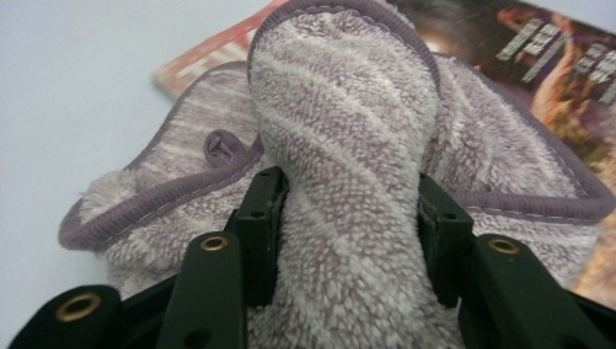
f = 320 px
Give me the range from the camera to the towel at (x=349, y=166). Give it in inches.
Answer: 3.2
Now find how far the towel at (x=349, y=166) is from the point at (x=131, y=189). Give it in inches.
Answer: 3.3
The point at (x=103, y=122): less than 10 in from camera?
Answer: yes
How much distance separates the camera from the point at (x=327, y=122) in inches?
Answer: 3.4
How far does the camera sit from the point at (x=369, y=249) in inches?
Answer: 2.7
Which is closer to where the photo was taken from, the point at (x=253, y=307) or the point at (x=99, y=170)?
Answer: point at (x=253, y=307)
Could you check if the point at (x=170, y=67) is closer to the camera than 20 in?
Answer: yes
